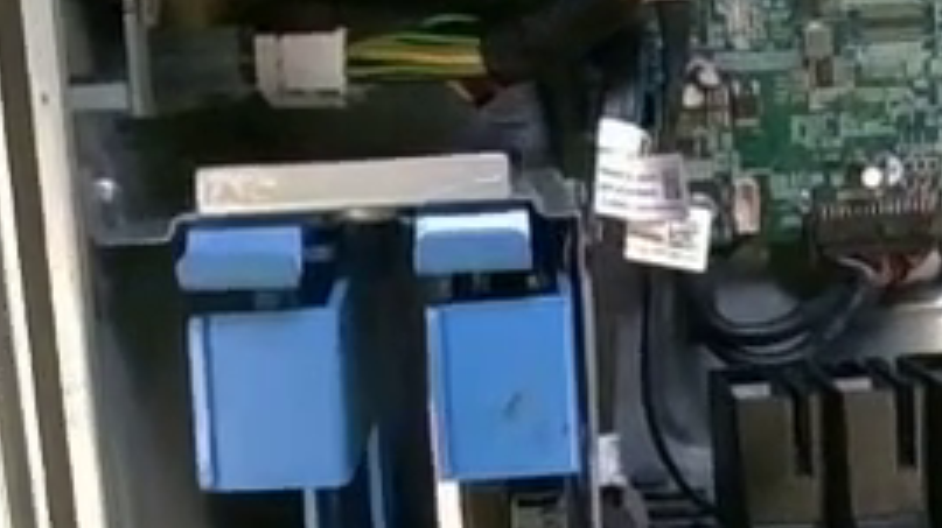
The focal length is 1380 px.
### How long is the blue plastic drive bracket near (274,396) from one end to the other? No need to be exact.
about 38 millimetres

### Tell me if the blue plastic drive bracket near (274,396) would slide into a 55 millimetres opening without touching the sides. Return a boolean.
true

